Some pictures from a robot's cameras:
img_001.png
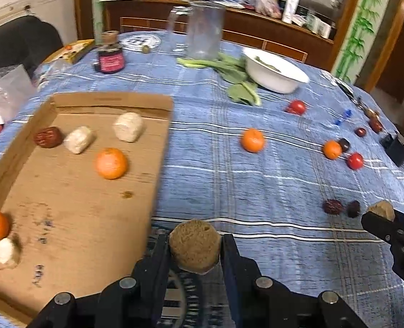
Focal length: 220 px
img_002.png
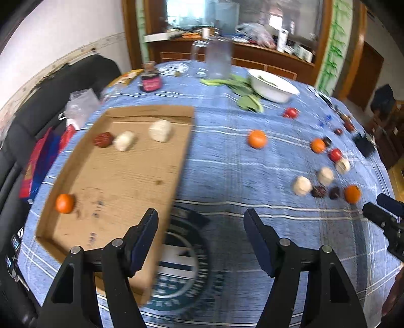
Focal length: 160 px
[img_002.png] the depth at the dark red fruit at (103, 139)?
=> 23.9 centimeters.
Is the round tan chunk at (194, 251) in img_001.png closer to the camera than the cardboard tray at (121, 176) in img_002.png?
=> Yes.
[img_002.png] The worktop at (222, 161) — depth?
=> 23.7 centimeters.
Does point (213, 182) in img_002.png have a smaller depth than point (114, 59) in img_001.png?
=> Yes.
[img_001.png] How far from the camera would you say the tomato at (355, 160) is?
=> 29.6 centimeters.
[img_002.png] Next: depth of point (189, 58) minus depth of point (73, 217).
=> 69.9 centimeters.
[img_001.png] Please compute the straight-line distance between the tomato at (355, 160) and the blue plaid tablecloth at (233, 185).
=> 22.3 centimeters.
